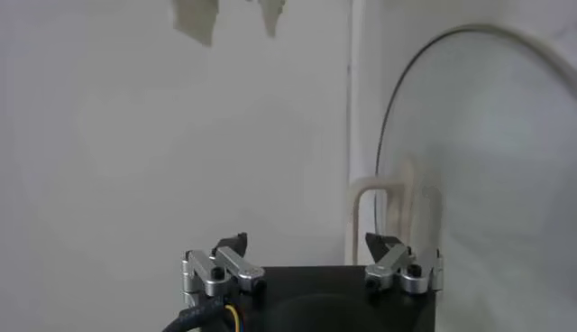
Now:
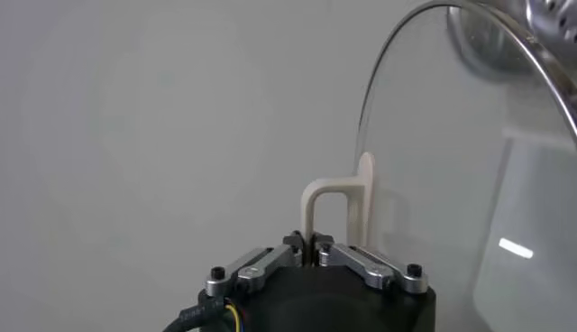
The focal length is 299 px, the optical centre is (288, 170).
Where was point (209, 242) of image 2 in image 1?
[92, 220]
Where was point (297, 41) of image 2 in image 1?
[139, 22]
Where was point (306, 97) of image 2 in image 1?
[156, 73]
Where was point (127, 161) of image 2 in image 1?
[2, 151]
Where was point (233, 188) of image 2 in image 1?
[105, 165]
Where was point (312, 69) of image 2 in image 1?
[157, 47]
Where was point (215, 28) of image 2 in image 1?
[62, 17]
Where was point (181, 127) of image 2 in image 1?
[48, 113]
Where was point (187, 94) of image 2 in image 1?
[48, 81]
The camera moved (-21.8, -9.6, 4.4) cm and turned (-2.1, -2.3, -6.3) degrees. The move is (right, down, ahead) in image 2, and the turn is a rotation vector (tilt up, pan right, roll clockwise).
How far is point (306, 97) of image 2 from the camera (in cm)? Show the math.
Same point in image 1: (156, 73)
Lens distortion: small
Without the rotation = (156, 73) rotated by (2.1, 2.3, 6.3) degrees = (180, 49)
Disparity in x = 180 - 306 = -126 px
Pixels from centre = 180 - 288 = -108 px
Depth = (focal length · move right - pixels from centre · move ahead) / disparity = (299 · (-21.8) - (-108) · 4.4) / (-126) = (-6518.2 - (-475.2)) / (-126) = -6043 / (-126) = 48.0 cm
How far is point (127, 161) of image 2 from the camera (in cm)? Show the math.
Same point in image 1: (2, 151)
Lens distortion: small
Without the rotation = (2, 151) rotated by (2.1, 2.3, 6.3) degrees = (27, 111)
Disparity in x = 27 - 127 = -100 px
Pixels from centre = 27 - 288 = -261 px
Depth = (focal length · move right - pixels from centre · move ahead) / disparity = (299 · (-21.8) - (-261) · 4.4) / (-100) = (-6518.2 - (-1148.4)) / (-100) = -5369.8 / (-100) = 53.7 cm
